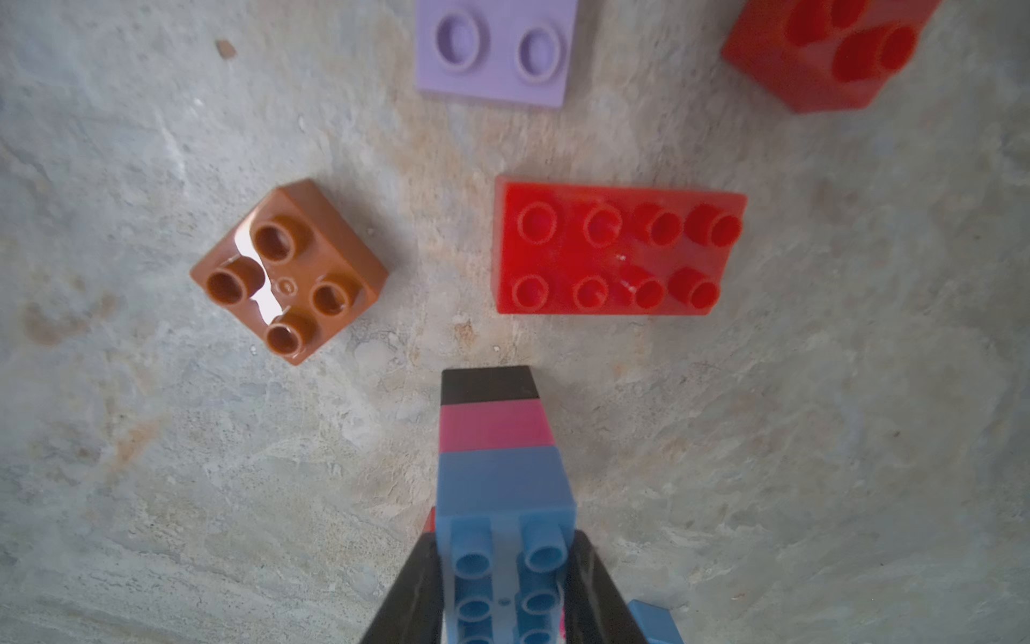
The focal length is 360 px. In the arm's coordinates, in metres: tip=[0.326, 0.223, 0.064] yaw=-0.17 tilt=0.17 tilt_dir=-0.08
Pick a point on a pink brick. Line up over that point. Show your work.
Pink brick: at (502, 423)
Spot straight below the gripper: (501, 547)
Gap right in the picture ≈ 0.003 m
Gap up in the picture ≈ 0.022 m
Picture right, in the arm's axes = (cos(yaw), sin(yaw)) = (cos(-0.17), sin(-0.17)) = (0.986, -0.169)
Picture up, in the arm's axes = (-sin(yaw), cos(yaw)) = (0.169, 0.986)
Move = gap right * picture right + gap up * picture up = 0.003 * (0.986, -0.169) + 0.022 * (0.169, 0.986) = (0.007, 0.021) m
Goal = tip + move = (0.326, 0.223) + (0.007, 0.021) = (0.333, 0.244) m
Length of the move = sqrt(0.007^2 + 0.021^2) = 0.022 m
Already lined up (within 0.02 m)? 0.022 >= 0.02, so no
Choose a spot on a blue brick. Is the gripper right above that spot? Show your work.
Blue brick: at (506, 504)
Spot straight below the gripper: (501, 547)
Gap right in the picture ≈ -0.001 m
Gap up in the picture ≈ 0.021 m
Picture right, in the arm's axes = (cos(yaw), sin(yaw)) = (cos(-0.17), sin(-0.17)) = (0.986, -0.169)
Picture up, in the arm's axes = (-sin(yaw), cos(yaw)) = (0.169, 0.986)
Move = gap right * picture right + gap up * picture up = -0.001 * (0.986, -0.169) + 0.021 * (0.169, 0.986) = (0.003, 0.021) m
Goal = tip + move = (0.326, 0.223) + (0.003, 0.021) = (0.329, 0.244) m
Length of the move = sqrt(0.003^2 + 0.021^2) = 0.021 m
Lined up (within 0.02 m)? 0.021 >= 0.02, so no
